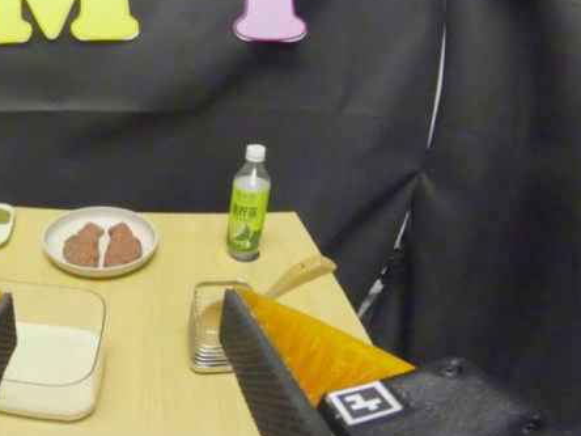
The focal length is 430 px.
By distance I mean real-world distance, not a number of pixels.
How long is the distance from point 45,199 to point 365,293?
3.389 feet

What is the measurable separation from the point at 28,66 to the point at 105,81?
7.13 inches

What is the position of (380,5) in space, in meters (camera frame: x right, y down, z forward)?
(0.275, -0.556, 0.923)

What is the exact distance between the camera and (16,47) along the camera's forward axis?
2.233 ft

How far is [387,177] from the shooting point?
3.666 ft

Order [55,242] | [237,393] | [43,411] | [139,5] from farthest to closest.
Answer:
[139,5] > [55,242] > [237,393] > [43,411]

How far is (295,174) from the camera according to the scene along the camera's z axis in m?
1.054

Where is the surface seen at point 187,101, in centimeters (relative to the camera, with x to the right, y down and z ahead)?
(-22.2, -29.3, 88.1)

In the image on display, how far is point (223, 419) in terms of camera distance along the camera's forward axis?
0.441 metres

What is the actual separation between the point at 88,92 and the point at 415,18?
2.817 feet

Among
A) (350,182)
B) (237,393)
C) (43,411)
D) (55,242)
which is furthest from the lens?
(350,182)

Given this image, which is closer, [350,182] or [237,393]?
[237,393]

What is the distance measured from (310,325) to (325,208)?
0.998 metres

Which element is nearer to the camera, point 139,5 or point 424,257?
point 139,5

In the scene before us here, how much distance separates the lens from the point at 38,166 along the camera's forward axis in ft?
2.718

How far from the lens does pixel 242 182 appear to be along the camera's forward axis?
67.9 centimetres

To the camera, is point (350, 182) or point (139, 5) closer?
point (139, 5)

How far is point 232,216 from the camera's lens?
711mm

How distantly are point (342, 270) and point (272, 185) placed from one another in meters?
0.407

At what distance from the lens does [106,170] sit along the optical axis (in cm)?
89.8

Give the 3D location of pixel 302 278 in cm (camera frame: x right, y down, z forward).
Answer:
(1.8, 7.6, 47.6)

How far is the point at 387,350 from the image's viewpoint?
1.315m

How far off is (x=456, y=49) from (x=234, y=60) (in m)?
0.588
